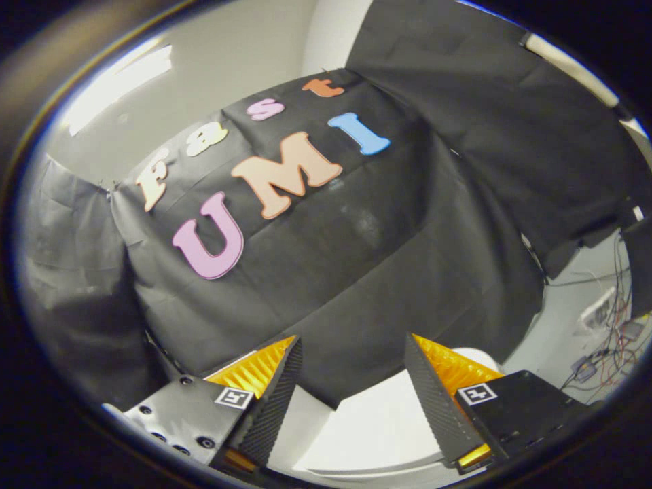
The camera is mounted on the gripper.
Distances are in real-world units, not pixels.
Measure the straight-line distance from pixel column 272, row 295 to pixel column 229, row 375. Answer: Around 0.648 meters, point to point.
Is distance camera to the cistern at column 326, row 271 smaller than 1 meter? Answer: I can't see the cistern here.
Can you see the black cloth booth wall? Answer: Yes
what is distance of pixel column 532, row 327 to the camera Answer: Estimated at 0.574 meters.
